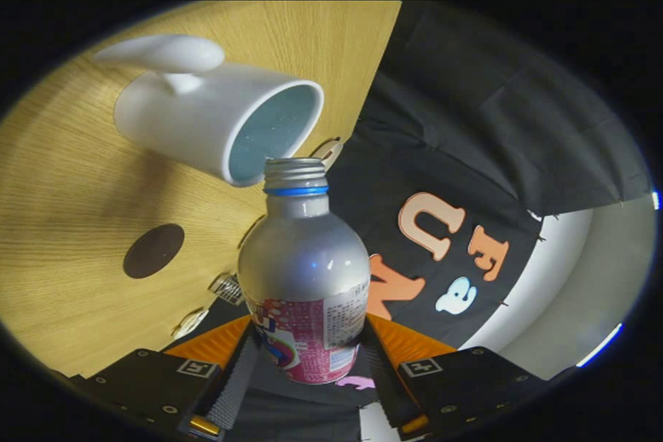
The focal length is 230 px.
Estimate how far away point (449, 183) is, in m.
0.813
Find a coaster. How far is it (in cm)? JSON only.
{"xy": [153, 251], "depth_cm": 27.3}
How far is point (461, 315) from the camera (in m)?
0.811
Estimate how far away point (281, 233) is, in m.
0.101
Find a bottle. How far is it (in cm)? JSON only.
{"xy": [305, 281], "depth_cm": 9.5}
